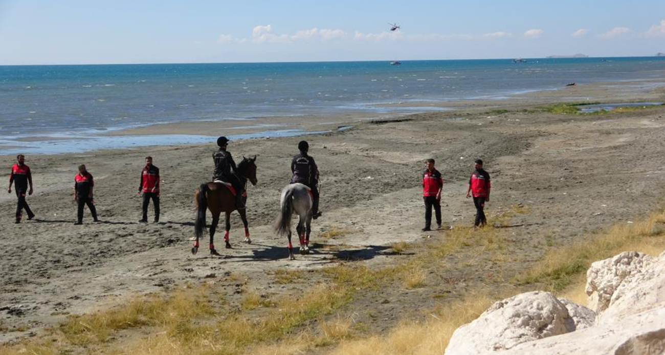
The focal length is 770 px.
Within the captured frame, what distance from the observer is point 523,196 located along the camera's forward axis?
2273cm

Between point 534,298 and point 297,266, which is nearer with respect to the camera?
point 534,298

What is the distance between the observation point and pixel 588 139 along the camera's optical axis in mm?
35562

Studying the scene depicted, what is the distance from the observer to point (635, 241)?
1487 centimetres

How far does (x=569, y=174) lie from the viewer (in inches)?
1039

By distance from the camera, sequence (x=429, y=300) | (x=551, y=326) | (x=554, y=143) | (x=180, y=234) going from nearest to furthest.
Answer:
1. (x=551, y=326)
2. (x=429, y=300)
3. (x=180, y=234)
4. (x=554, y=143)

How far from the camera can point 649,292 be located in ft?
20.2

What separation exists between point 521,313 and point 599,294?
148cm

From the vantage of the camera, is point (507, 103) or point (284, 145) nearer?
point (284, 145)

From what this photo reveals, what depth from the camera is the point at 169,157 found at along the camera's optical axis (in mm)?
33344

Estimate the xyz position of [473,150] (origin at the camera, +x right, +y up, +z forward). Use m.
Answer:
(6.09, 1.17, 33.12)

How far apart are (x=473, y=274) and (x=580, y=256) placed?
2010 mm

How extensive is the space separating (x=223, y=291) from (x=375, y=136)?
26885 millimetres

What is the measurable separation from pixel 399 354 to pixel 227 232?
28.7 feet

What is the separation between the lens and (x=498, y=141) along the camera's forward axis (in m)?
35.8

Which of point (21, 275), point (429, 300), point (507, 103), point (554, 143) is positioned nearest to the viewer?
point (429, 300)

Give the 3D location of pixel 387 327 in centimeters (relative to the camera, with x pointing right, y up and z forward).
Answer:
(80, -217, 1117)

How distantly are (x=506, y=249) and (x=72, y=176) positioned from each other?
18.5m

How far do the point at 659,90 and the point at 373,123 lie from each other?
4036 centimetres

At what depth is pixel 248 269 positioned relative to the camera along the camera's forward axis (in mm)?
15430

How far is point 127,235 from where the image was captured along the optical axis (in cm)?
1894

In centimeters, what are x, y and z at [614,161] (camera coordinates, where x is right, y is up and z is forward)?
(1048, 61, 2864)

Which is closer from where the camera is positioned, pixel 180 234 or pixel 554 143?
pixel 180 234
